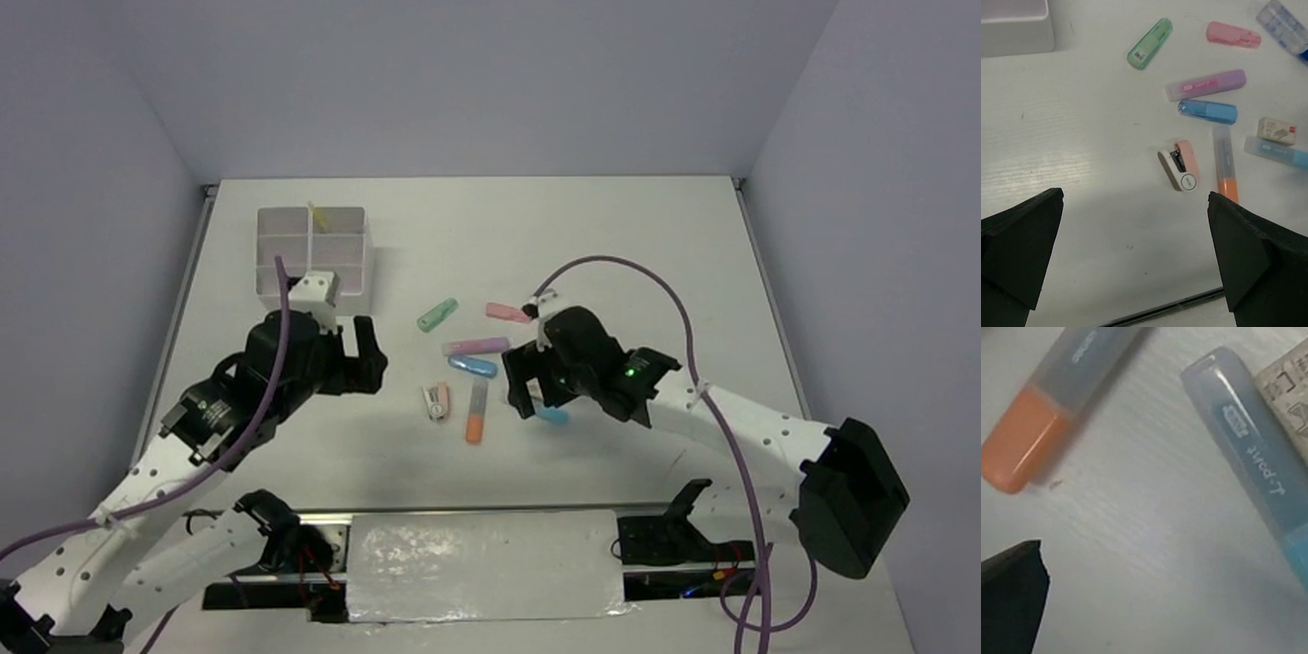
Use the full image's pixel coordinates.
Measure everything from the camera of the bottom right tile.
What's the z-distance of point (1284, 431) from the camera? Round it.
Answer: 21 centimeters
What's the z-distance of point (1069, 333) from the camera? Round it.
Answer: 23 centimeters
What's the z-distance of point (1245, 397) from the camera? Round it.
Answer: 21 centimeters
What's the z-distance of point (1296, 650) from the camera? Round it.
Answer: 24 centimeters
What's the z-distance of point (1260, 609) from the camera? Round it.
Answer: 24 centimeters
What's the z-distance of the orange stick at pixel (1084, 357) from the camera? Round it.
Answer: 23 centimeters
